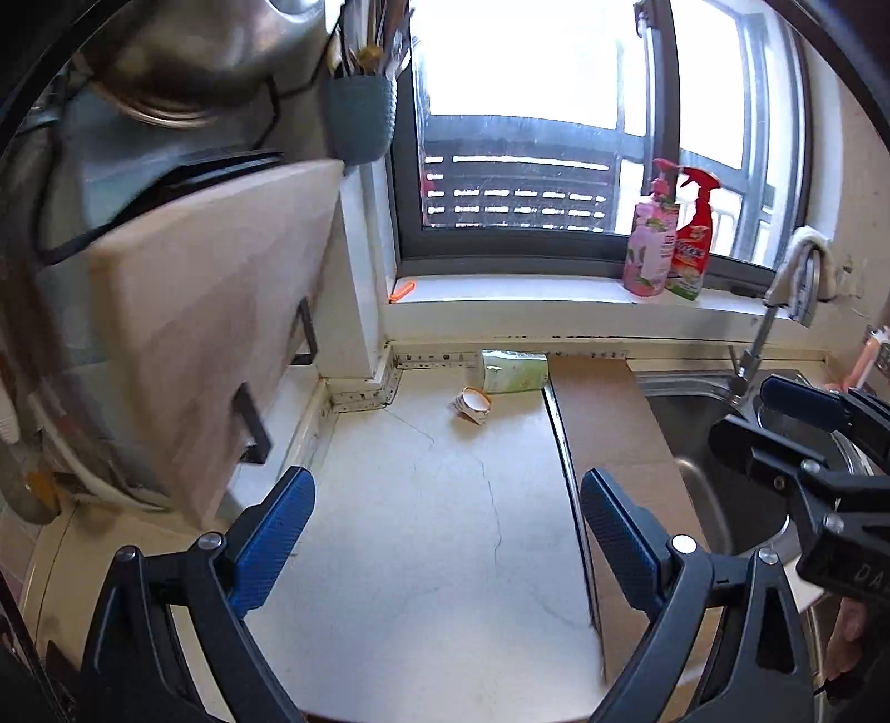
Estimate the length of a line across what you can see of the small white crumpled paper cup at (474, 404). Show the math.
Real size ≈ 4.9 cm
Edges: (459, 394), (488, 414)
Size in the image = √((488 - 459)² + (414 - 394)²) = 35 px
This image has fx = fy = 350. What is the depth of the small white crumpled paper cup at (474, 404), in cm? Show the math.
Distance from the camera = focal length · real size / size in the image = 350 · 4.9 / 35 = 49.0 cm
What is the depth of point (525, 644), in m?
0.251
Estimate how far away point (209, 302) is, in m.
0.154
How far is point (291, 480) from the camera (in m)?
0.097
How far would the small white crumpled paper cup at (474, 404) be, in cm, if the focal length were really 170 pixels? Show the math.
Distance from the camera = focal length · real size / size in the image = 170 · 4.9 / 35 = 23.8 cm
